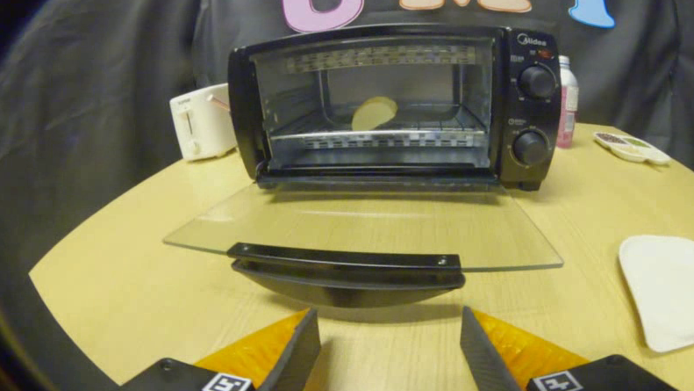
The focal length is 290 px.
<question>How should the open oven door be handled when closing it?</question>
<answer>Hold it by its handle and swing it up gently so the panel doesn't slam.</answer>
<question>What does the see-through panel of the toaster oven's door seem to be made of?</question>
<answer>It seems to be made of clear glass.</answer>
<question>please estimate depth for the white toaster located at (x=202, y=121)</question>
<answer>0.500 m</answer>
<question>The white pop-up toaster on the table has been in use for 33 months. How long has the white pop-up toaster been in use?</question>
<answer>It has been in use for 33 months.</answer>
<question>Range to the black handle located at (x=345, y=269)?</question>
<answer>0.159 m</answer>
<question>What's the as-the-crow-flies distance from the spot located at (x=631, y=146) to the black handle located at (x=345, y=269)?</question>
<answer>0.614 m</answer>
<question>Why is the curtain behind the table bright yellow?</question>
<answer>It isn't yellow; it's dark.</answer>
